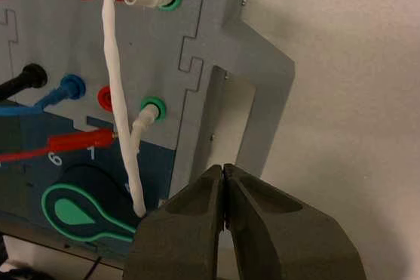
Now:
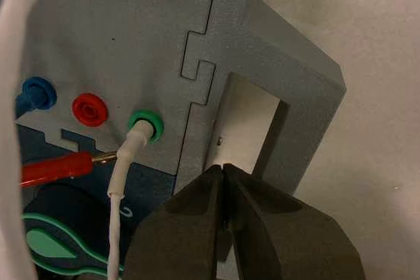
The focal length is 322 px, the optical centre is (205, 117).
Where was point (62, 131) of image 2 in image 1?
[88, 118]
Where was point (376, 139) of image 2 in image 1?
[343, 133]
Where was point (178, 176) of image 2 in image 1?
[177, 152]
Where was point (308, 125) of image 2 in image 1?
[271, 103]
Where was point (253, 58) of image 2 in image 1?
[229, 54]
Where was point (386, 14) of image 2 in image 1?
[340, 30]
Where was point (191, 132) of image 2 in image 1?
[186, 113]
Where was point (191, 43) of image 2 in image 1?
[186, 45]
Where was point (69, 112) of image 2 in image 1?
[95, 101]
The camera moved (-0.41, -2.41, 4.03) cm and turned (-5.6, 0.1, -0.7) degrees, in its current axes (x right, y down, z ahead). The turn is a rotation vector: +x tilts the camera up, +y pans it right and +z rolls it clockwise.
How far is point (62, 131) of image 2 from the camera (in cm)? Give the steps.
In image 1: (88, 118)
Lens distortion: small
With the camera's turn undone = (88, 118) rotated by (5.6, -0.1, 0.7) degrees = (87, 85)
Parallax in y = 85 - 131 = -46 px
Pixels from centre = 85 - 117 = -32 px
Depth = (focal length * move down - pixels from centre * move ahead) / parallax = (322 * (-2.41) - (-32) * 4.03) / (-46) = (-776.02 - (-128.96)) / (-46) = -647.06 / (-46) = 14.1 cm
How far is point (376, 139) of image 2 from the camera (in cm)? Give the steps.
In image 1: (343, 133)
Lens distortion: small
With the camera's turn undone = (343, 133) rotated by (5.6, -0.1, 0.7) degrees = (342, 103)
Parallax in y = 103 - 139 = -36 px
Pixels from centre = 103 - 117 = -14 px
Depth = (focal length * move down - pixels from centre * move ahead) / parallax = (322 * (-2.41) - (-14) * 4.03) / (-36) = (-776.02 - (-56.42)) / (-36) = -719.6 / (-36) = 20.0 cm
